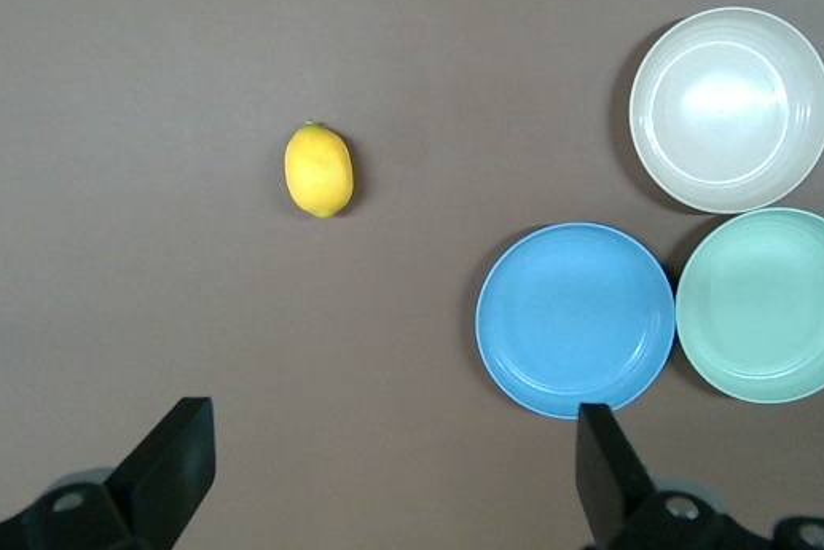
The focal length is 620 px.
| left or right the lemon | Left. |
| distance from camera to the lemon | 22.2 inches. |
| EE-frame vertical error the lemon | Up by 2.3 inches. |
